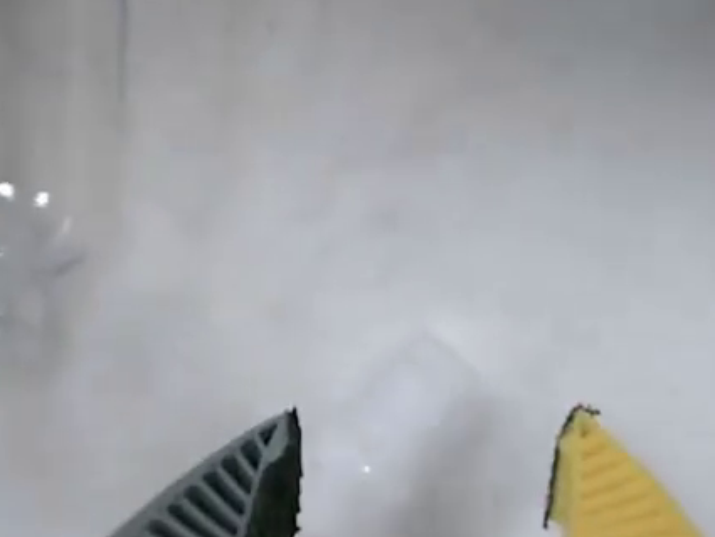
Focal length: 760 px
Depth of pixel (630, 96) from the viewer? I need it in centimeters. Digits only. 14.0
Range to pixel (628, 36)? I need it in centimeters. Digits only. 13.8
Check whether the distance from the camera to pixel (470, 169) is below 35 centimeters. Yes
